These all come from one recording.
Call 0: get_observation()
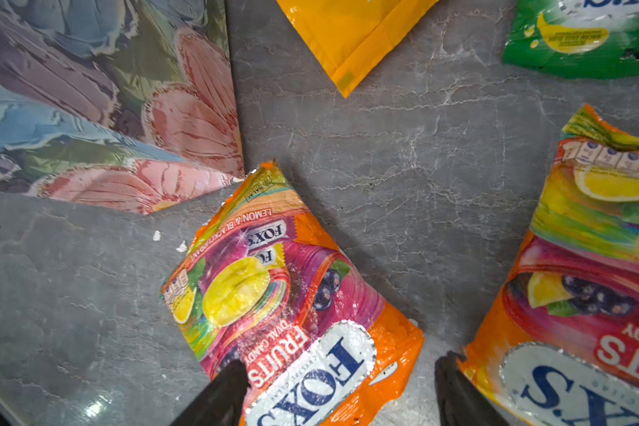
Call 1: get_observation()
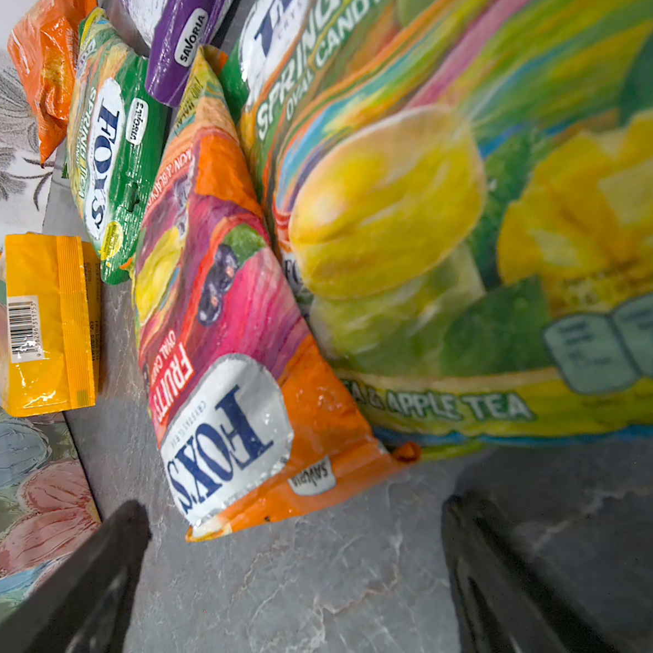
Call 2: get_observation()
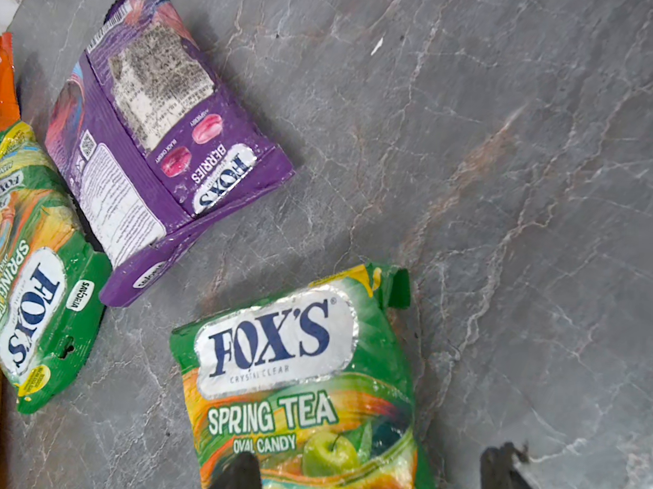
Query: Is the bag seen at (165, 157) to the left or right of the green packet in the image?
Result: right
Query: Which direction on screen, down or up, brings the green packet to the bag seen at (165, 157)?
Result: up
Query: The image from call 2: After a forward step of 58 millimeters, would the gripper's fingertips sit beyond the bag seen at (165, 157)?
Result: no
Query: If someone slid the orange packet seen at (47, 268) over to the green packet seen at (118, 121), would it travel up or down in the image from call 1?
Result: up
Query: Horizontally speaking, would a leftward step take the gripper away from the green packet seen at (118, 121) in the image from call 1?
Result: no
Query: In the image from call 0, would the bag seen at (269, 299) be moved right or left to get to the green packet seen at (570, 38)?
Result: right
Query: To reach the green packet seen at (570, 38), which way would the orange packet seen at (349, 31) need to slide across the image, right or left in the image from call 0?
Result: right
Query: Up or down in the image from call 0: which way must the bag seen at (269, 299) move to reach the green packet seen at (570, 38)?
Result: up
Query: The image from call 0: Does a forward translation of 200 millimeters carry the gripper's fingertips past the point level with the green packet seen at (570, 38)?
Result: yes
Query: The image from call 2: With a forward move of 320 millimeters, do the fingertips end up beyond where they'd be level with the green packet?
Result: yes
